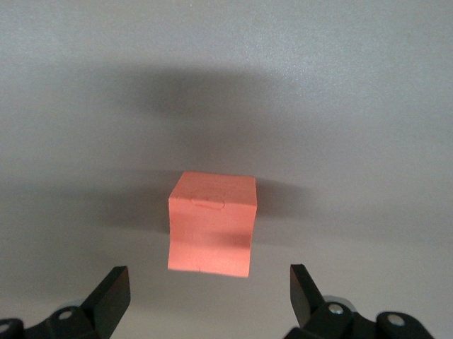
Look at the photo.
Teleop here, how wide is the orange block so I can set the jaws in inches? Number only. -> 2.3
